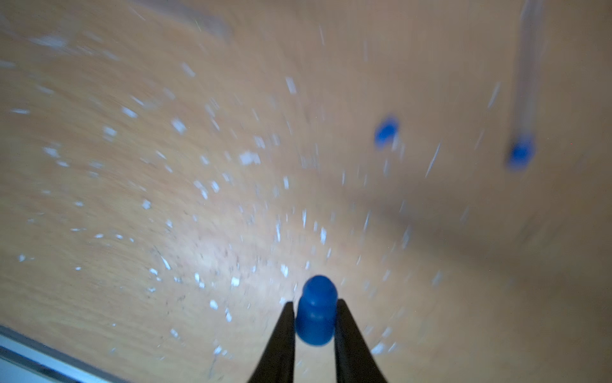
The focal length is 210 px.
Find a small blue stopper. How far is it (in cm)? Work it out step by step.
Position in the image: (523, 146)
Endpoints: (510, 149), (533, 155)
Span in the image = √((533 - 510)² + (155 - 149)²) = 24 px
Physical span ≈ 2.4 cm
Depth = focal length · physical span / span in the image = 210 · 2.4 / 24 = 21.0 cm
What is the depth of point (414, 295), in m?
0.211
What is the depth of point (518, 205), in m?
0.214
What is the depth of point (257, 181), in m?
0.212
